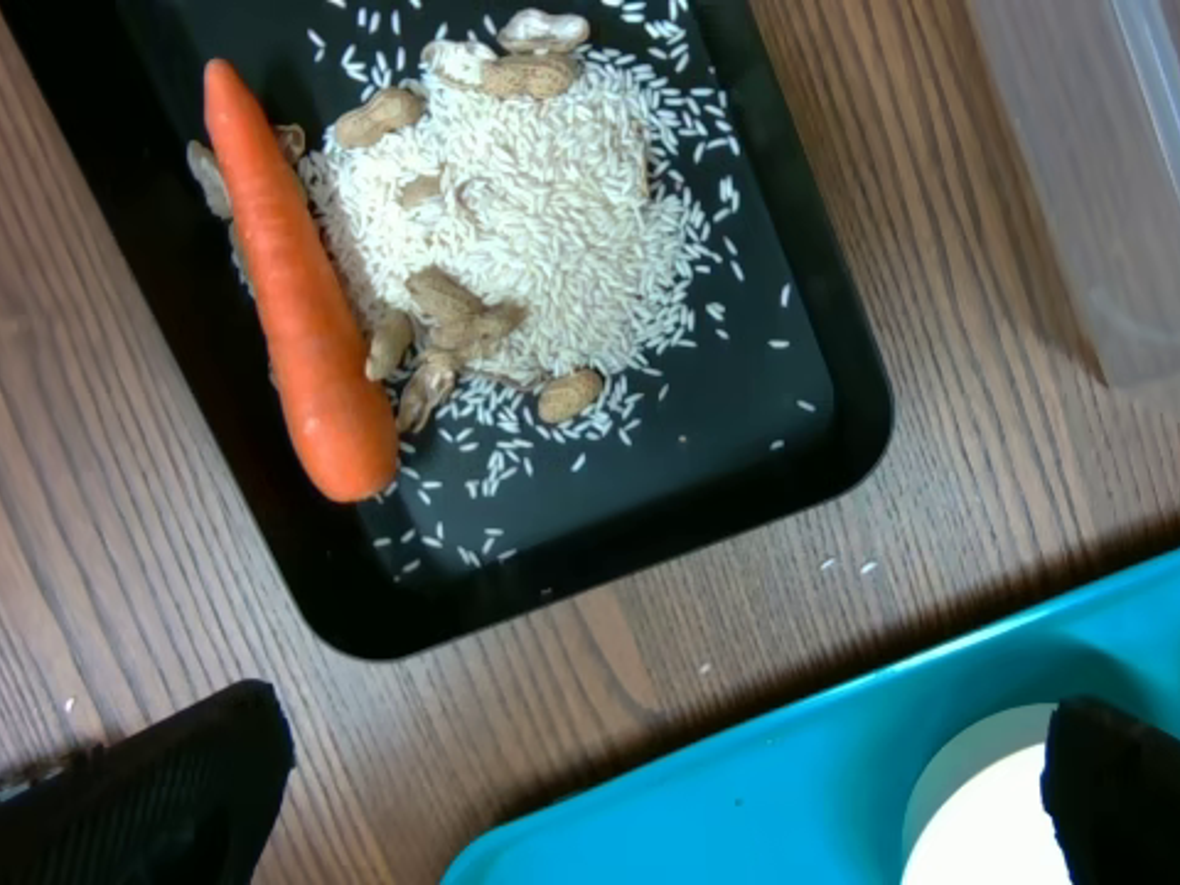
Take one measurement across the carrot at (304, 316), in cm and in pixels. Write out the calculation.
True size ≈ 13.5 cm
Endpoints: (220, 61), (365, 497)
Size in pixels = √((365 - 220)² + (497 - 61)²) = 459 px
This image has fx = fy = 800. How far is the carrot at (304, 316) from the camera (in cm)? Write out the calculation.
Distance from the camera = focal length · true size / size in pixels = 800 · 13.5 / 459 = 23.5 cm
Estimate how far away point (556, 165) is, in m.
0.244
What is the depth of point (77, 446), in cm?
27.9
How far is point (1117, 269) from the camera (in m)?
0.214
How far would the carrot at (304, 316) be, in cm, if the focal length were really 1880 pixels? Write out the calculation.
Distance from the camera = focal length · true size / size in pixels = 1880 · 13.5 / 459 = 55.3 cm
